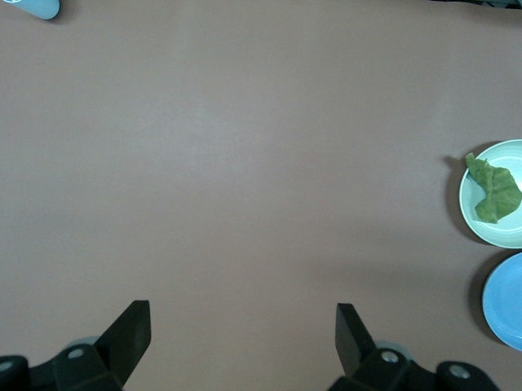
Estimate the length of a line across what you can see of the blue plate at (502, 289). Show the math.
Actual size ≈ 14.8 cm
Opposite edges: (502, 262), (502, 340)
Size in pixels = 340 - 262 = 78 px
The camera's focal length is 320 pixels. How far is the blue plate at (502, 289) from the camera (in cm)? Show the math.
Distance from the camera = focal length × actual size / size in pixels = 320 × 14.8 / 78 = 60.7 cm
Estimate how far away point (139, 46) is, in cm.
63.1
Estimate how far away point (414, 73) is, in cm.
59.4
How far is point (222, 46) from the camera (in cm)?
61.8
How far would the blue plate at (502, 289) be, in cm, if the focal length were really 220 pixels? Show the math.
Distance from the camera = focal length × actual size / size in pixels = 220 × 14.8 / 78 = 41.7 cm
